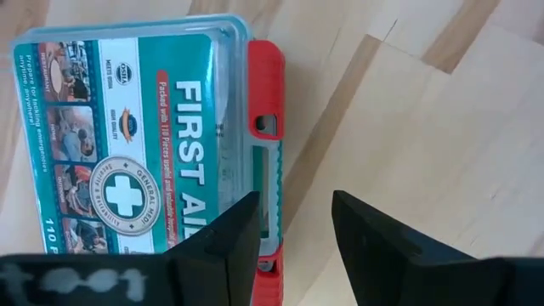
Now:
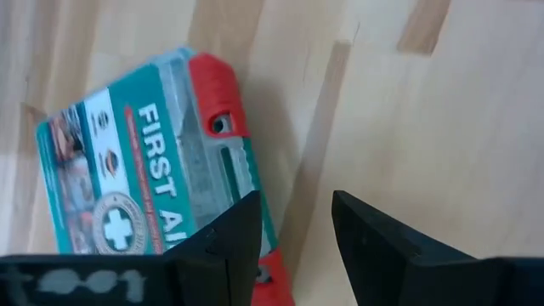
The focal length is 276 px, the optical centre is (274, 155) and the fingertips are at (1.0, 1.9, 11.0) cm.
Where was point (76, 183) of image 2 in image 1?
[73, 131]
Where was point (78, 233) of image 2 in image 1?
[69, 185]
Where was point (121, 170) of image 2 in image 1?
[139, 137]
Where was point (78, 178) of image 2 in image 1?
[76, 127]
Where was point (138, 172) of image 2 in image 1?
[162, 148]
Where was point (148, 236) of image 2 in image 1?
[162, 213]
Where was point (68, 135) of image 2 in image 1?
[67, 73]
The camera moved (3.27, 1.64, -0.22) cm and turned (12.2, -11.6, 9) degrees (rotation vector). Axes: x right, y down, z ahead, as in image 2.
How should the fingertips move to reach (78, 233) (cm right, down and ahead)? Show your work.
Match in image 1: (69, 185)
Lens distortion: small
Without the rotation = (69, 185) rotated by (-12.2, 11.6, -9) degrees = (148, 266)
Shift in x = 148 - 78 = 70 px
Pixels from centre = 148 - 274 = -126 px
Depth = (focal length × move right - pixels from centre × move ahead) / shift = (276 × 3.27 - (-126) × (-0.22)) / 70 = (902.52 - 27.72) / 70 = 874.8 / 70 = 12.5 cm
Right of the camera = (x - centre x) × depth / focal length = (78 - 274) × 12.5 / 276 = -8.9 cm
Down from the camera = (y - centre y) × depth / focal length = (233 - 155) × 12.5 / 276 = 3.5 cm
Offset = (right, down, depth) - fingertips = (-8.9, 3.5, 12.5) - (1.0, 1.9, 11.0) = (-9.9, 1.6, 1.5) cm
Would the fingertips close on that exact spot? no
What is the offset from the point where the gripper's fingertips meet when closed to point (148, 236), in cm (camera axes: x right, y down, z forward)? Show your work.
Match in image 1: (162, 213)
Lens distortion: small
Without the rotation = (162, 213) rotated by (-12.2, 11.6, -9) degrees = (232, 286)
Shift in x = 232 - 148 = 84 px
Pixels from centre = 232 - 274 = -42 px
Depth = (focal length × move right - pixels from centre × move ahead) / shift = (276 × 3.27 - (-42) × (-0.22)) / 84 = (902.52 - 9.24) / 84 = 893.28 / 84 = 10.6 cm
Right of the camera = (x - centre x) × depth / focal length = (148 - 274) × 10.6 / 276 = -4.8 cm
Down from the camera = (y - centre y) × depth / focal length = (236 - 155) × 10.6 / 276 = 3.1 cm
Offset = (right, down, depth) - fingertips = (-4.8, 3.1, 10.6) - (1.0, 1.9, 11.0) = (-5.8, 1.2, -0.4) cm
Would the fingertips close on that exact spot? no
